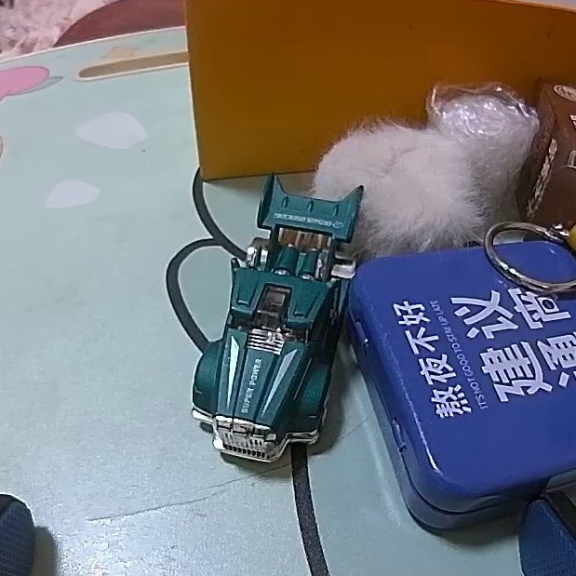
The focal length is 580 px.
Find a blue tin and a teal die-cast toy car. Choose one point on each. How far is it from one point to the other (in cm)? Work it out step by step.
Blue tin: at (508, 393), depth ≈ 10.8 cm
Teal die-cast toy car: at (260, 393), depth ≈ 11.3 cm
Offset in the image plane ≈ 5.0 cm
Depth offset = 11.3 - 10.8 = 0.5 cm
Distance = √(offset in the image plane² + depth offset²) = √(5.0² + 0.5²) = 5.0 cm
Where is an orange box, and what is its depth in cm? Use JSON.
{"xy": [316, 32], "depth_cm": 14.9}
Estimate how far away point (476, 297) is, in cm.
12.4
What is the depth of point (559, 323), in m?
0.119
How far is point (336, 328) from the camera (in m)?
0.129
